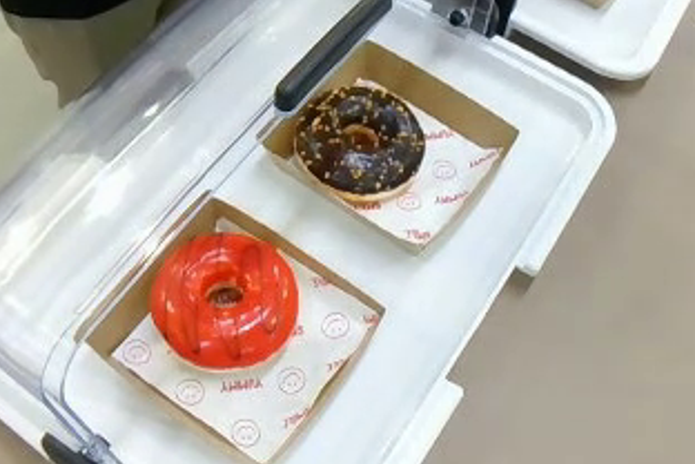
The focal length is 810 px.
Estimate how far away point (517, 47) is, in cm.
63.8
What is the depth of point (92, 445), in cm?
37.6
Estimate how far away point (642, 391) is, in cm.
53.4
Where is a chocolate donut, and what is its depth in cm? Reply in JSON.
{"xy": [357, 134], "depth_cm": 56.8}
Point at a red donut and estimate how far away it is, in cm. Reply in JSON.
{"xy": [223, 291], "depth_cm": 49.6}
